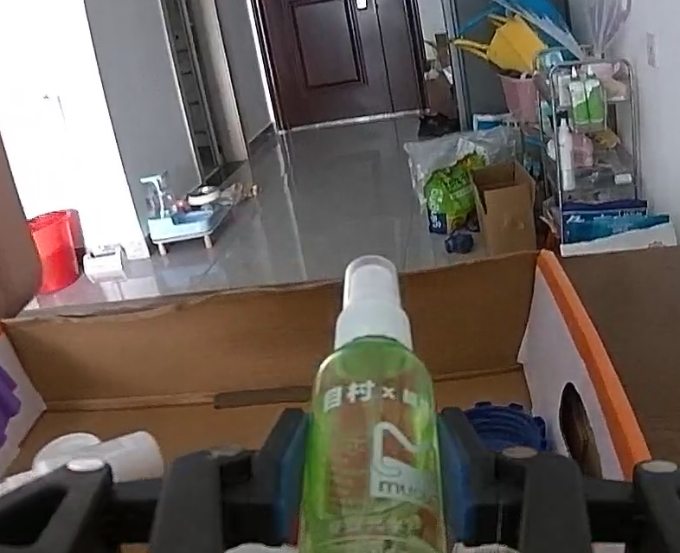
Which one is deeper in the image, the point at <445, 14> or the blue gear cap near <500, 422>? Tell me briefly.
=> Probably the point at <445, 14>.
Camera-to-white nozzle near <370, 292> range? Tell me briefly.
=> The camera is 0.18 meters from the white nozzle near <370, 292>.
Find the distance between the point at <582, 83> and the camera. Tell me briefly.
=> Approximately 1.60 meters.
